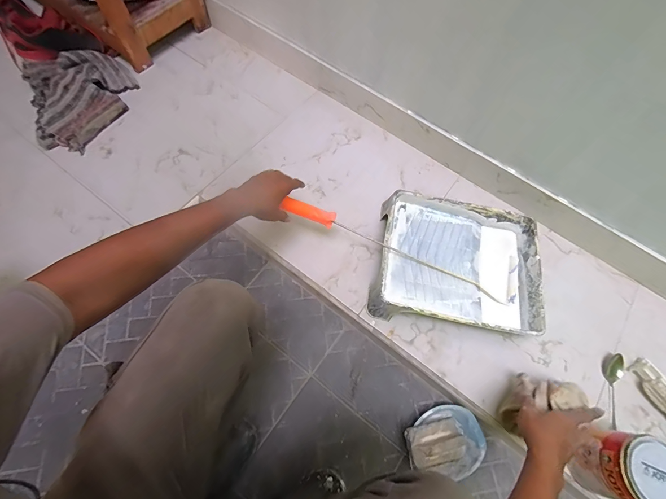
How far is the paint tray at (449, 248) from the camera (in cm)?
73.0
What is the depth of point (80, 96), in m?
0.85
